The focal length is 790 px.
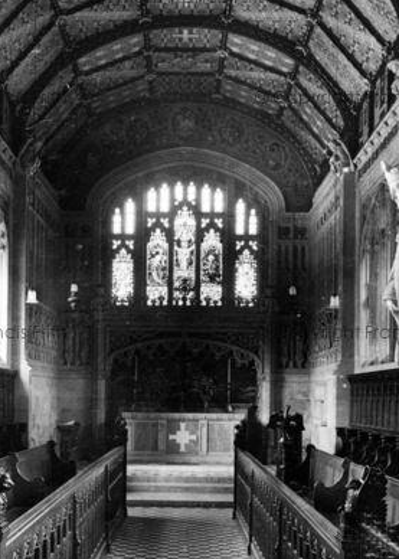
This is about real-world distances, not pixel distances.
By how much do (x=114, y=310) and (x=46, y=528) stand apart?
12367 mm

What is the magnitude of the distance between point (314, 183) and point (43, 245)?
6.17 m

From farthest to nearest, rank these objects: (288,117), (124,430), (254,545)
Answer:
(288,117) > (124,430) > (254,545)

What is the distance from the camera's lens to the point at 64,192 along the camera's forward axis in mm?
18078

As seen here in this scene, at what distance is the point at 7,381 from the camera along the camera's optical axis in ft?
44.2

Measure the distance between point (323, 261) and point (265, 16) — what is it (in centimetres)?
566

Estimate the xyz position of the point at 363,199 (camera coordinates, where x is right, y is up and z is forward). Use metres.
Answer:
(2.83, 1.37, 13.94)

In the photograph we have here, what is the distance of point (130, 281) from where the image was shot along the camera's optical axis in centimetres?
1826

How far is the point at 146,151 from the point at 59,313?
4.13m

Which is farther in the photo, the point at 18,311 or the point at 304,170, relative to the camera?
the point at 304,170

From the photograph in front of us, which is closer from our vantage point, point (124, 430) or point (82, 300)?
point (124, 430)

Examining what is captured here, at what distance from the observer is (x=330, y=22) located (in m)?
12.0

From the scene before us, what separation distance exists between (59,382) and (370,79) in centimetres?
939

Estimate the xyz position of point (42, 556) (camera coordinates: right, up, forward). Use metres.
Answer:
(-1.16, -2.06, 5.70)

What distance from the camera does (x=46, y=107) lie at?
14872 mm

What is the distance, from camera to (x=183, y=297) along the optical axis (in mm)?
18173

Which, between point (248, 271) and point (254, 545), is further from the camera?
point (248, 271)

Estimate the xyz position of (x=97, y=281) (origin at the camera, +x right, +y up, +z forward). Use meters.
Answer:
(-2.35, -0.05, 18.05)

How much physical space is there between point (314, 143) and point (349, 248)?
3.16 meters

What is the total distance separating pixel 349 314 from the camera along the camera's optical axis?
47.2 feet

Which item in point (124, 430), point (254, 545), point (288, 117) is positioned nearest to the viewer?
point (254, 545)

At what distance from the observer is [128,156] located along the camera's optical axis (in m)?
18.0

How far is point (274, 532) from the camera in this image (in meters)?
7.76
